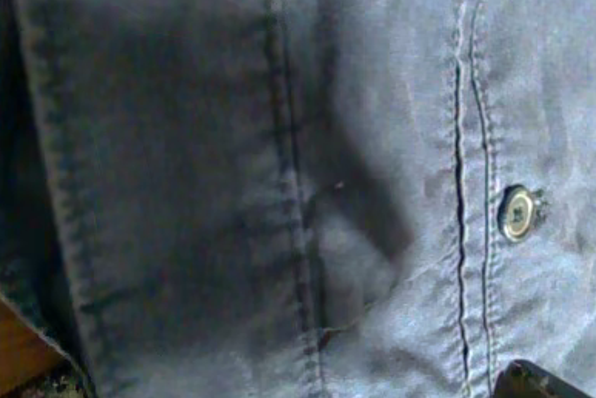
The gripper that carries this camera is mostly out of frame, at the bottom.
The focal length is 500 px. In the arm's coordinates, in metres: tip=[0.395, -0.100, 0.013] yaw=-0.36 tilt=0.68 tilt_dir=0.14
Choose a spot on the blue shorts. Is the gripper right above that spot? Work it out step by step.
Blue shorts: pixel (339, 164)
Where the gripper would land: (278, 379)
Gap right in the image ≈ 0.013 m
Gap up in the image ≈ 0.041 m
Image right, in the arm's axes = (cos(yaw), sin(yaw)) = (cos(-0.36), sin(-0.36)) = (0.936, -0.352)
Image up, in the arm's axes = (-sin(yaw), cos(yaw)) = (0.352, 0.936)
Move = gap right × image right + gap up × image up = 0.013 × (0.936, -0.352) + 0.041 × (0.352, 0.936) = (0.027, 0.034) m
New position = tip + move = (0.395, -0.100) + (0.027, 0.034) = (0.422, -0.066) m
Distance to move = √(0.027² + 0.034²) = 0.043 m
Lined up (within 0.02 m)? 0.043 ≥ 0.02, so no
